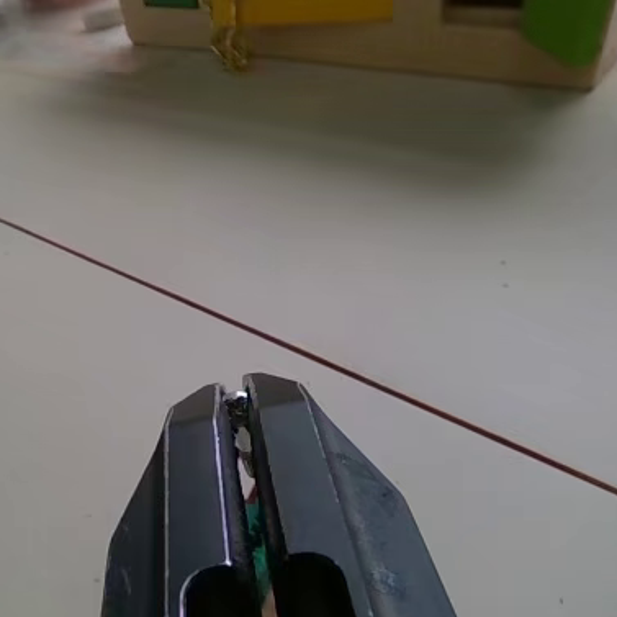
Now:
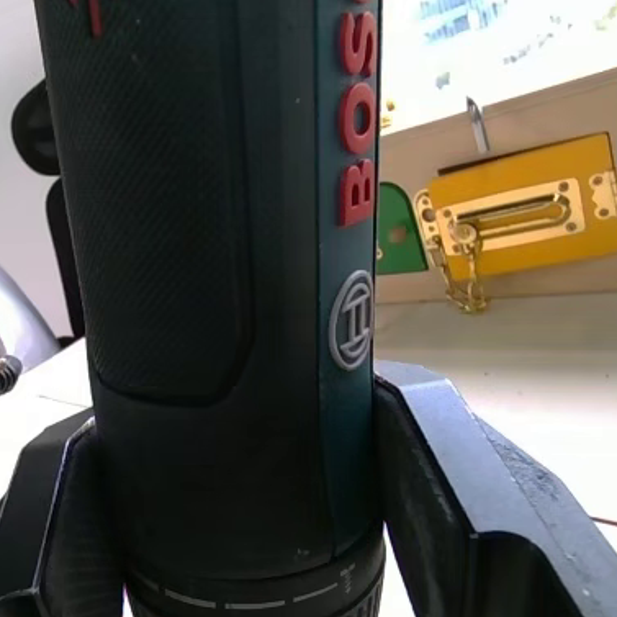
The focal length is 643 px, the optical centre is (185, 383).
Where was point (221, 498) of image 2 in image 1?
moved
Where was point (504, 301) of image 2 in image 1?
[268, 64]
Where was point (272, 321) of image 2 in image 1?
moved
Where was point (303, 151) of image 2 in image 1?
moved
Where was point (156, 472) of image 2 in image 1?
moved
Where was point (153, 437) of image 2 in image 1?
moved
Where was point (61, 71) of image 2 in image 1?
moved
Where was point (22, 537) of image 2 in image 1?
on the gripper
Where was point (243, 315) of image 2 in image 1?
moved
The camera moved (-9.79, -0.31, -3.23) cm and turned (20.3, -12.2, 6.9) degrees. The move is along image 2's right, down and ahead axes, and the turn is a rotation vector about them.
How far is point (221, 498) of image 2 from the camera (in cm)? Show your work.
Match in image 1: it moved, so can't triangulate
Depth by eye ≈ 7.4 cm
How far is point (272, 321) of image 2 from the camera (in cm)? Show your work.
Match in image 1: it moved, so can't triangulate
Depth by eye ≈ 6.5 cm
